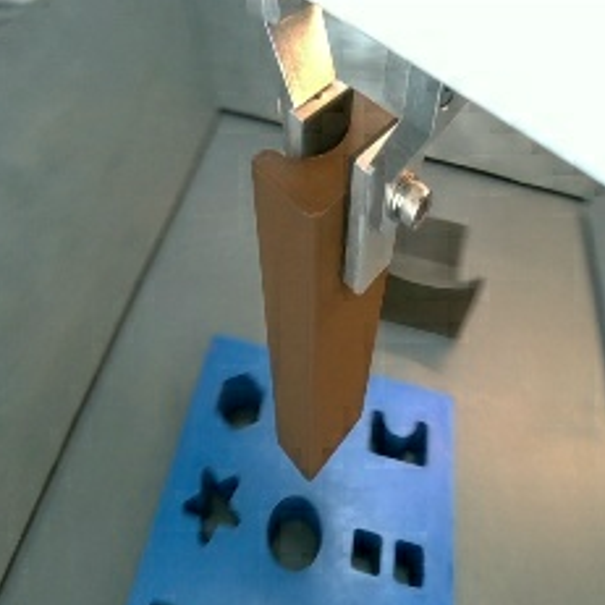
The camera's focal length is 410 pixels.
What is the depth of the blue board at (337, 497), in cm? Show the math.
Real size ≈ 22.9 cm
Opposite edges: (163, 497), (451, 497)
Size in pixels = 451 − 163 = 288 px
Distance from the camera = focal length × real size ÷ size in pixels = 410 × 22.9 ÷ 288 = 32.6 cm
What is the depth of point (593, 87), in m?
0.061
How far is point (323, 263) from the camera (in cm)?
13.4
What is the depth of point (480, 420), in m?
0.418
